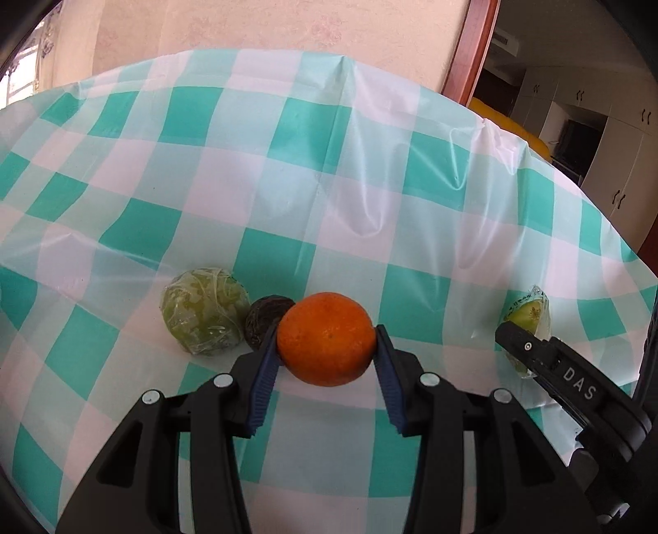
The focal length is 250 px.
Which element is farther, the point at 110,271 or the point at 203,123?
the point at 203,123

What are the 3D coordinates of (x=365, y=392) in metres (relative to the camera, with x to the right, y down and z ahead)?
(0.023, 0.075, 0.141)

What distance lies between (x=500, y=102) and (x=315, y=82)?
455.3 cm

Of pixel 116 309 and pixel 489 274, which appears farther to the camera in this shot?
pixel 489 274

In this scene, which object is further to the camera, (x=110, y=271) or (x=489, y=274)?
(x=489, y=274)

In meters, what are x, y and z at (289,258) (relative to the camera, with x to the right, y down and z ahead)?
(-0.029, -0.009, 0.188)

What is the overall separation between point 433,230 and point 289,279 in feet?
0.394

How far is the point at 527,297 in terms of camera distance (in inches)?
6.12

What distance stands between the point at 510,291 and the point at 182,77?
0.357 meters

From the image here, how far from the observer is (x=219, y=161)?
0.178m

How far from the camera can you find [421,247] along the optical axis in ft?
0.636

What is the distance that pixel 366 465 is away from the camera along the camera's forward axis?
10.7 cm

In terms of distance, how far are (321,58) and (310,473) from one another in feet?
0.934

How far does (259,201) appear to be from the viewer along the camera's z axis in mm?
186

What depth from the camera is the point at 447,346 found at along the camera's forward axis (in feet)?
0.586

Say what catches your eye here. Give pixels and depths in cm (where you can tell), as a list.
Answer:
- dark round fruit [263, 321]
- pink wall [246, 29]
- checked tablecloth [287, 197]: 18.8 cm
- plastic-wrapped green fruit [205, 310]: 12.6 cm

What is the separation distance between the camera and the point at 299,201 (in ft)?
0.619

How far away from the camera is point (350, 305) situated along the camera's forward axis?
110 millimetres
